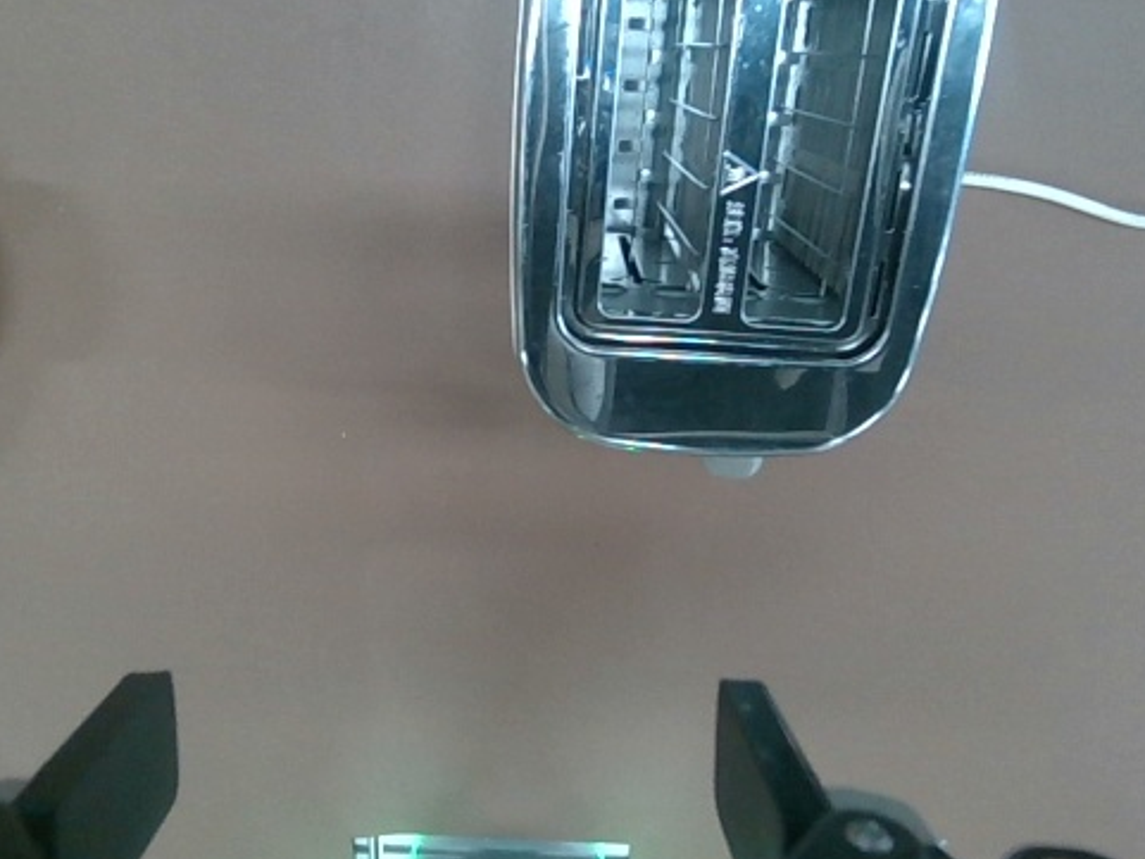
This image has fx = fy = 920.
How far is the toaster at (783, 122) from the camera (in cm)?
31.1
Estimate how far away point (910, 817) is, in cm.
63.0
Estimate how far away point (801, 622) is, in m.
0.582
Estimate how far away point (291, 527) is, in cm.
57.2
